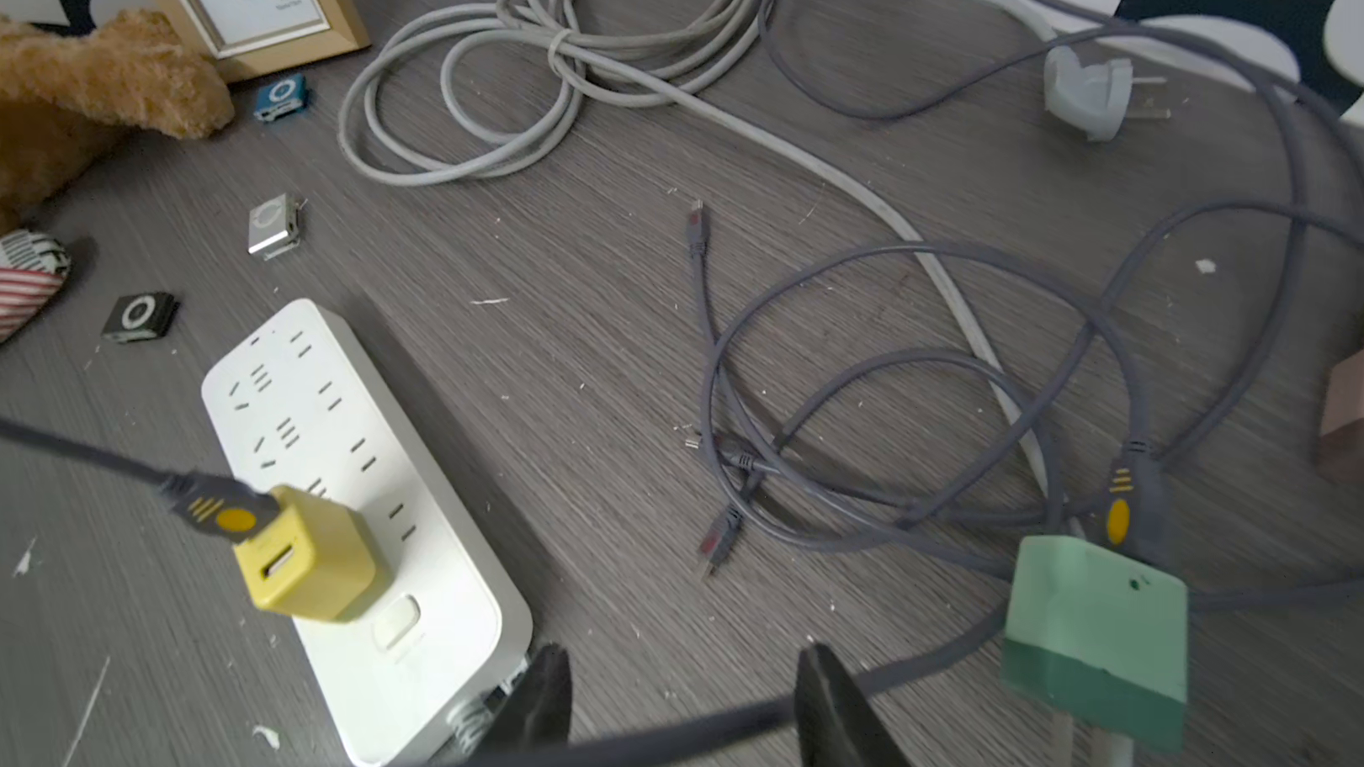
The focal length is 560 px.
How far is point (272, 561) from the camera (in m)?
0.203
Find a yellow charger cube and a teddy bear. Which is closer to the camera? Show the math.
Yellow charger cube: at (311, 568), depth ≈ 20.2 cm
Teddy bear: at (30, 99), depth ≈ 41.4 cm
Comparison: 20.2 < 41.4
Closer: yellow charger cube
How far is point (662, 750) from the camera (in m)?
0.078
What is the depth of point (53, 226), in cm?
45.5
